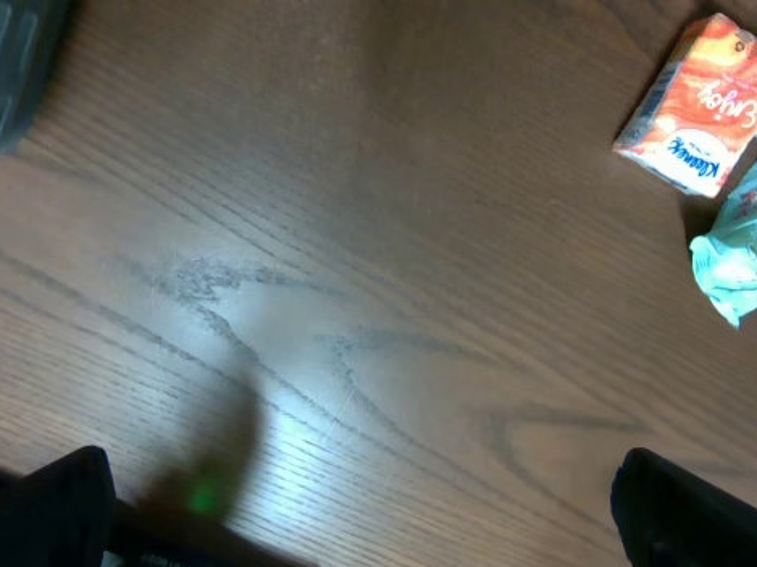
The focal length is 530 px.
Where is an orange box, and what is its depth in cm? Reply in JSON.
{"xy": [725, 75], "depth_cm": 25.2}
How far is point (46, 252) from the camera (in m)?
0.298
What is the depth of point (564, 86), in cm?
28.0
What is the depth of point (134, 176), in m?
0.287
